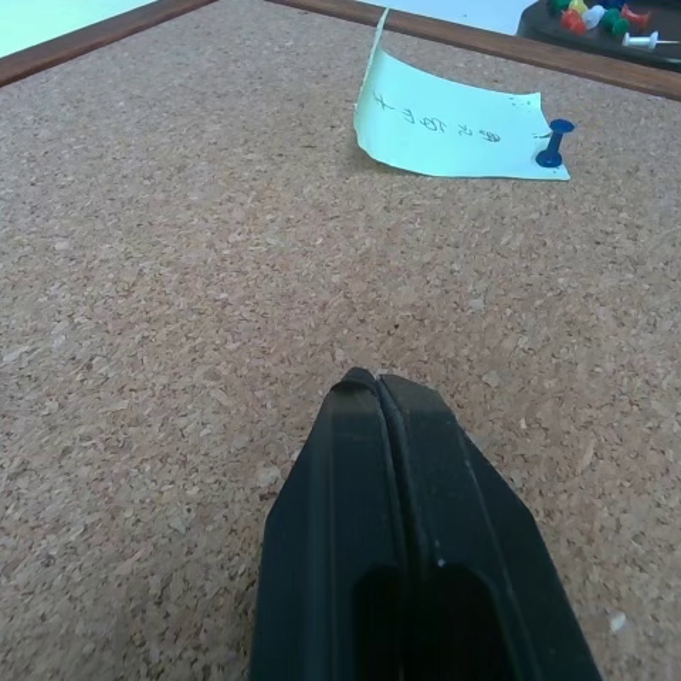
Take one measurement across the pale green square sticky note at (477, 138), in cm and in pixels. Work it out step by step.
Real size ≈ 6.8 cm
Endpoints: (364, 73), (551, 181)
Size in pixels = √((551 − 364)² + (181 − 73)²) = 216 px
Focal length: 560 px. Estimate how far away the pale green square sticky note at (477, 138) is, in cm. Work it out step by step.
Distance from the camera = focal length × real size ÷ size in pixels = 560 × 6.8 ÷ 216 = 17.6 cm
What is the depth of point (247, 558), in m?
0.089
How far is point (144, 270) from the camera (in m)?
0.135
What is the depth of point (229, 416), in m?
0.107
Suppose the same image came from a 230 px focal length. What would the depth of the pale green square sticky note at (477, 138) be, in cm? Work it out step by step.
Distance from the camera = focal length × real size ÷ size in pixels = 230 × 6.8 ÷ 216 = 7.2 cm
